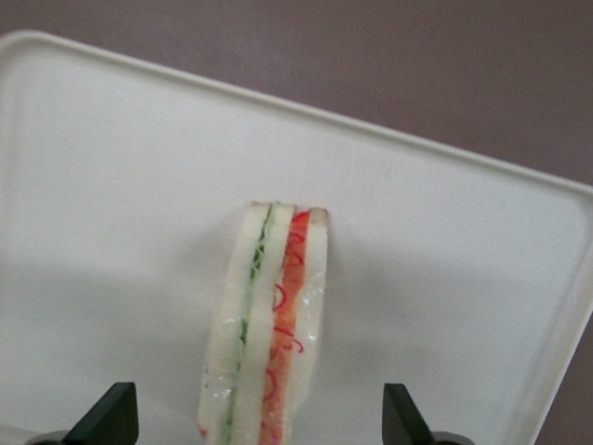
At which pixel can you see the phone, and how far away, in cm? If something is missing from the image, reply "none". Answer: none
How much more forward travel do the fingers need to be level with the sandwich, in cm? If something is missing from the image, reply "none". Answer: 3.9 centimeters
